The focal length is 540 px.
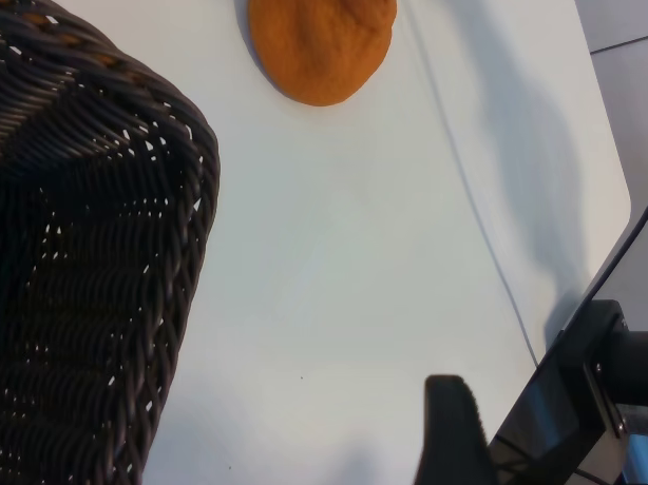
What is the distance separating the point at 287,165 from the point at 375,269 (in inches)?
4.38

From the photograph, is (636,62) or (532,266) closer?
(532,266)

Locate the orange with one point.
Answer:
(320, 41)

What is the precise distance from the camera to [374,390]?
0.403m

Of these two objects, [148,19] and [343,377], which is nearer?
[148,19]

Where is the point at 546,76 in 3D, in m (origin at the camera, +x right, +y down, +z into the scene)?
(0.248, -0.185, 0.605)

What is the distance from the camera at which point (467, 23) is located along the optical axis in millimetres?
492

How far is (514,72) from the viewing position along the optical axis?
553 mm

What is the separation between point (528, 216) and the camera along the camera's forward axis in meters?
0.569

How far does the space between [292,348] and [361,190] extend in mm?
123

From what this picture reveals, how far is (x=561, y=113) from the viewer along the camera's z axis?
0.633 metres

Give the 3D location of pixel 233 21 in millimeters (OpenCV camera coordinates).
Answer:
(-52, -127, 315)

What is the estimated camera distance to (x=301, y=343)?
1.151 feet

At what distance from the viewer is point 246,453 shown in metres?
0.317

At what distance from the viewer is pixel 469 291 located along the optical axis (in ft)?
1.619

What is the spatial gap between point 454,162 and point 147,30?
0.938ft

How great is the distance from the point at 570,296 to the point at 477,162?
24.3 centimetres

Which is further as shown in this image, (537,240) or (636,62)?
(636,62)
